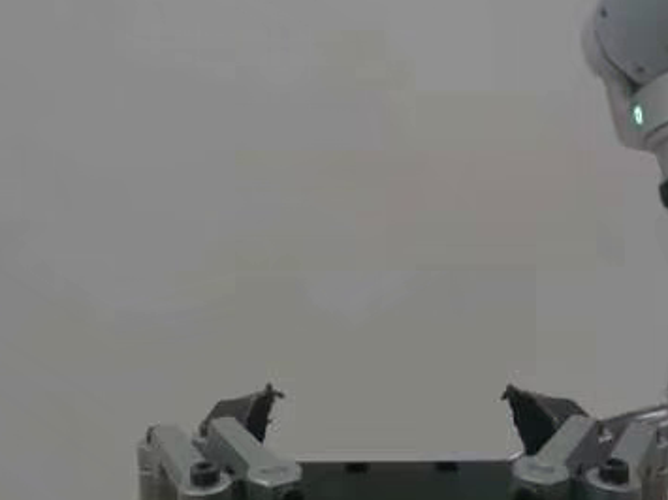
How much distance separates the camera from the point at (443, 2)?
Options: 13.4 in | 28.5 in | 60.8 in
28.5 in
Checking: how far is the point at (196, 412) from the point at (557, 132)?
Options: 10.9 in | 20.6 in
20.6 in
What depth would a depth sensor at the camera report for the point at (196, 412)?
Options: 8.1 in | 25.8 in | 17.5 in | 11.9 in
25.8 in
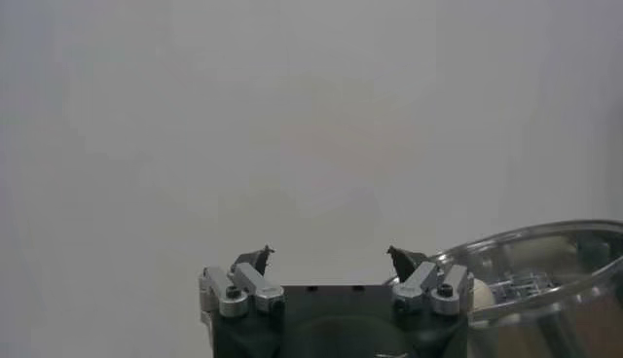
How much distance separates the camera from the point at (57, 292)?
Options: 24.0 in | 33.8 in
24.0 in
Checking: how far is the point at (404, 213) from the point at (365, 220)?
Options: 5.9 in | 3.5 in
3.5 in
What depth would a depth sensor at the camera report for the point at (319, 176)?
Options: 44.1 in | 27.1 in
27.1 in
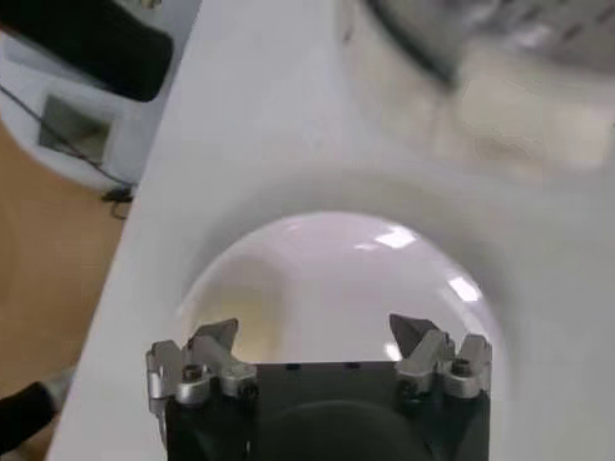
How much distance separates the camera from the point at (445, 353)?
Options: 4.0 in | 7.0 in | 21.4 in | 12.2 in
7.0 in
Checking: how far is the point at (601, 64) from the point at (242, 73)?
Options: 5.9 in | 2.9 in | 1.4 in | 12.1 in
12.1 in
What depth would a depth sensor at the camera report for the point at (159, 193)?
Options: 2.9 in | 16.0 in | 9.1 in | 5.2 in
16.0 in
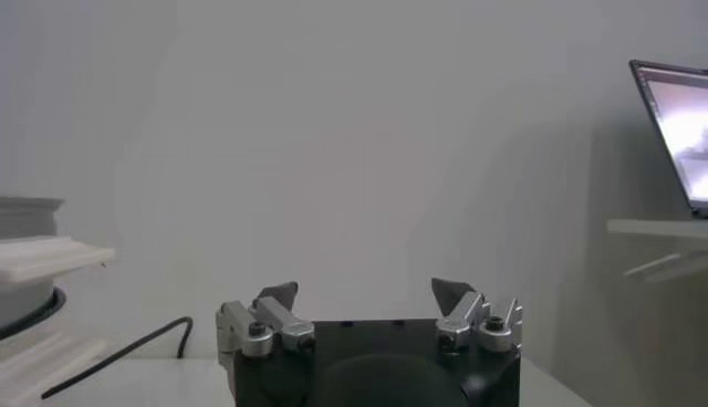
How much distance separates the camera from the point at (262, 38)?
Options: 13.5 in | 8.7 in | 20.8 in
20.8 in
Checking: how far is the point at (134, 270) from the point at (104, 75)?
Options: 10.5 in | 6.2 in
10.5 in
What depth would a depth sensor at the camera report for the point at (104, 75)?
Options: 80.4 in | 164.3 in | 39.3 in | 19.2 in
19.2 in
